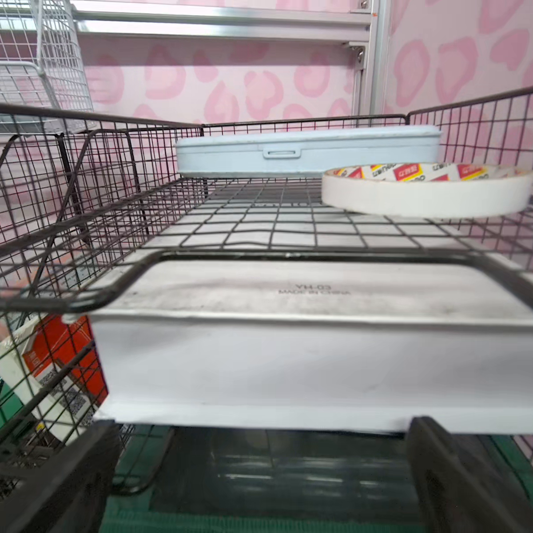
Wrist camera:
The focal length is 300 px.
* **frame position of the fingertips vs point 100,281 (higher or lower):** lower
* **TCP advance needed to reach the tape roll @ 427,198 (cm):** 10
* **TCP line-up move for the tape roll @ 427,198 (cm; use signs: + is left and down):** (-9, -5)
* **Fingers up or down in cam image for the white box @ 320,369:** up
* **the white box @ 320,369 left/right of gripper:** right
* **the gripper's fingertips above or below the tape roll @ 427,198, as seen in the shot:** below
